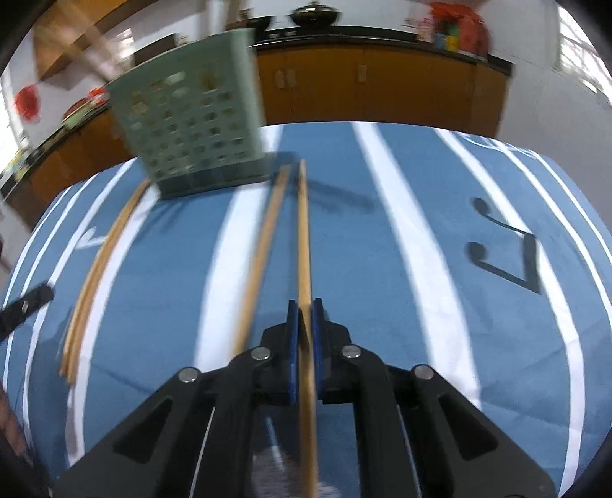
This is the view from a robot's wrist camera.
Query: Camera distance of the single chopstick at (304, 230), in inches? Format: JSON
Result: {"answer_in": 6.6}
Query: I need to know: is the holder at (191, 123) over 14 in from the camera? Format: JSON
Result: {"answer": false}
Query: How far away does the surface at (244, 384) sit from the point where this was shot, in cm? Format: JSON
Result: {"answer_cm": 6.2}
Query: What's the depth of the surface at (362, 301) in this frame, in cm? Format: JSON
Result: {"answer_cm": 13.2}
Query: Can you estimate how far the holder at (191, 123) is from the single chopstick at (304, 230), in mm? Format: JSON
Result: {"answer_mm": 131}
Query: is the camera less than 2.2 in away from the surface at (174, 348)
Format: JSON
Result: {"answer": false}
